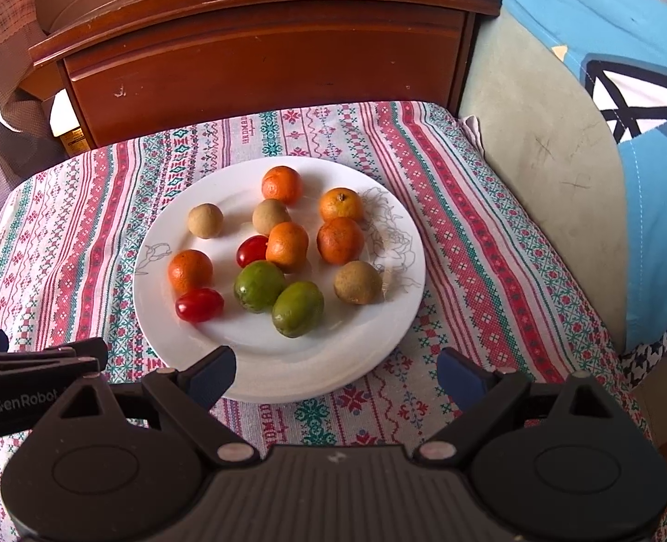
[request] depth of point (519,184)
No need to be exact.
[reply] 29 cm
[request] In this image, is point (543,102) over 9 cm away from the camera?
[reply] yep
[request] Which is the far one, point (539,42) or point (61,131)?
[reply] point (61,131)
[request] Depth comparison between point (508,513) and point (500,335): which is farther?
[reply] point (500,335)
